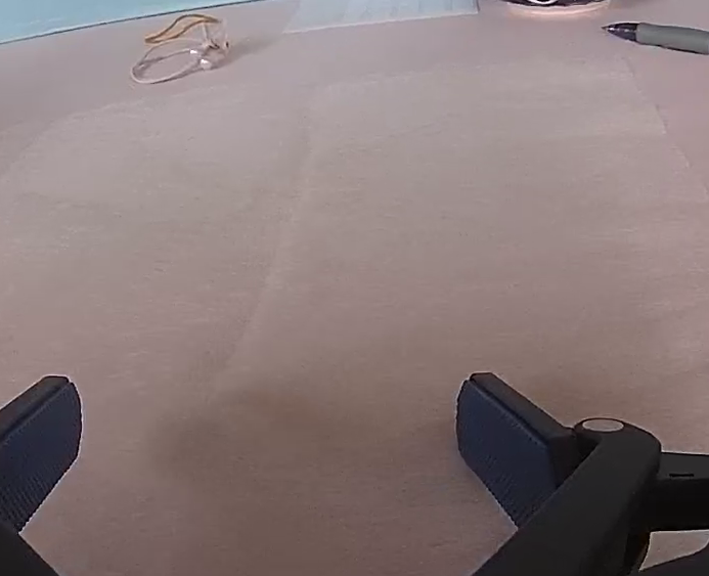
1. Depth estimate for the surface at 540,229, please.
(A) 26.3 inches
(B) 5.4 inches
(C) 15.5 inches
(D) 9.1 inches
D
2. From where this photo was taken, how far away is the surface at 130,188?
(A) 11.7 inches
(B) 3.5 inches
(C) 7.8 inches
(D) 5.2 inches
A
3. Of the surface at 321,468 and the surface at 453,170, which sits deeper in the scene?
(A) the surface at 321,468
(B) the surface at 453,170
B
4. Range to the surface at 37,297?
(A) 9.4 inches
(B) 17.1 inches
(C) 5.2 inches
A
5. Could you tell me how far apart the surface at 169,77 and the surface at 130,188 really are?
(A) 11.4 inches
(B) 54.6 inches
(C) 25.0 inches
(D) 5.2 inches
D
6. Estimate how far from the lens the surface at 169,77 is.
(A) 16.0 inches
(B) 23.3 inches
A
